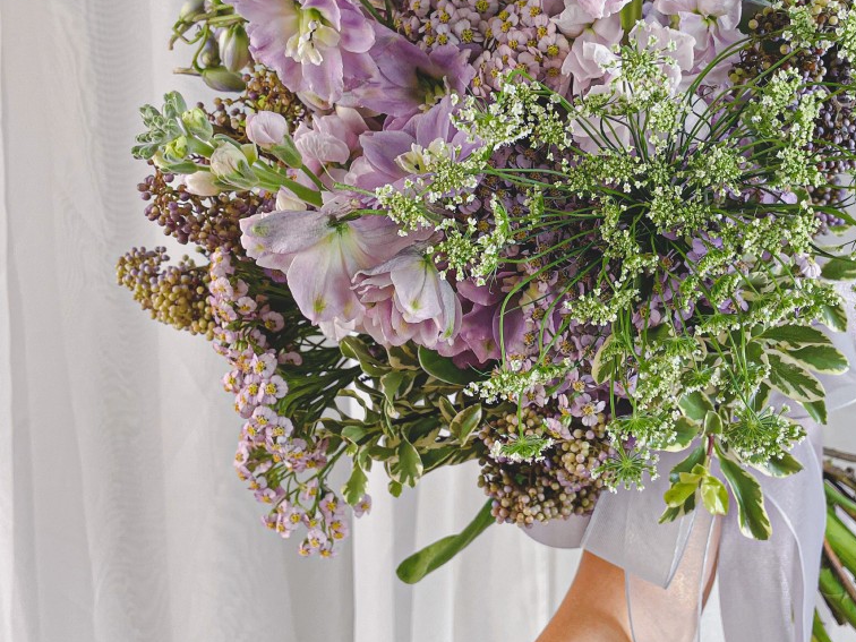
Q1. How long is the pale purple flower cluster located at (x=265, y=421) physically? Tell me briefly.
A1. 127 mm, roughly.

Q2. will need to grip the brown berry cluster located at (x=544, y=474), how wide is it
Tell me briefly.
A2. 52 mm wide.

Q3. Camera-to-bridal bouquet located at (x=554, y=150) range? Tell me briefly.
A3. Depth: 591 mm.

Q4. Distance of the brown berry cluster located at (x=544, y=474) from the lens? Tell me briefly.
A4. It's 645 mm away.

